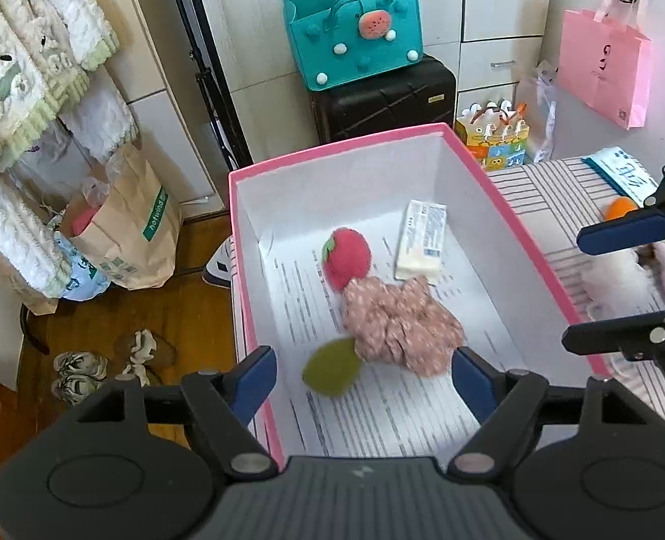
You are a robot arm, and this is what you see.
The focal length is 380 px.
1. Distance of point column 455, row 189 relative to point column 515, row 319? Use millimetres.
From point column 515, row 319 to point column 455, row 189 it is 133 mm.
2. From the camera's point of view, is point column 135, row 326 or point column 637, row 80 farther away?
Checking point column 637, row 80 against point column 135, row 326, the farther from the camera turns out to be point column 135, row 326.
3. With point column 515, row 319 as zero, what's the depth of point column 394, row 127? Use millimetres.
The difference in camera distance, point column 394, row 127 minus point column 515, row 319, is 575 mm.
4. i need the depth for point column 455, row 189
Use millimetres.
The camera sees point column 455, row 189 at a depth of 340 mm.
